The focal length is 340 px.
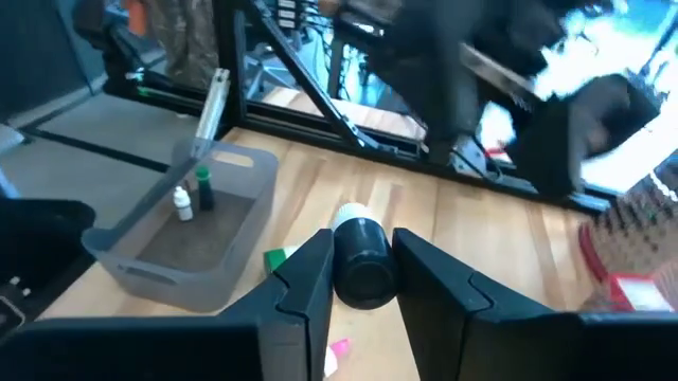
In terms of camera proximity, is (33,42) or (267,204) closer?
(267,204)

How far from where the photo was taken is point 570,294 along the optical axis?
1.384 feet

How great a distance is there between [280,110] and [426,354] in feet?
2.01

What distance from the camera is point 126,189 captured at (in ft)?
5.59

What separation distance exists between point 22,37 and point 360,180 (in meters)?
2.36

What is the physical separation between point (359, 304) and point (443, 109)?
86 mm

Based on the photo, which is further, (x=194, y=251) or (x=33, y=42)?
(x=33, y=42)

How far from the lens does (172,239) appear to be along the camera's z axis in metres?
0.42

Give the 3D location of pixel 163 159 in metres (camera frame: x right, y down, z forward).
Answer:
(-0.968, -0.156, 1.920)

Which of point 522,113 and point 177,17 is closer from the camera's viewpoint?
point 522,113

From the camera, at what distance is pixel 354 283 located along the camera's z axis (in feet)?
0.30

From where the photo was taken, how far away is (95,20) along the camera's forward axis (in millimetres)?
567

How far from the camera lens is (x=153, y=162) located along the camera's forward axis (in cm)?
189.1

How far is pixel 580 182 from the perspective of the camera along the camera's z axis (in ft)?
0.46

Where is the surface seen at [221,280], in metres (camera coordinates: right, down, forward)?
(-0.110, 0.090, 0.329)

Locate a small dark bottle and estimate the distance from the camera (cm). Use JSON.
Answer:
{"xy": [363, 264], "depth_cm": 8.9}

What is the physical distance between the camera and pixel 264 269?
40.5cm

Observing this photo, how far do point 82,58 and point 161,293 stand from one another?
2615 mm
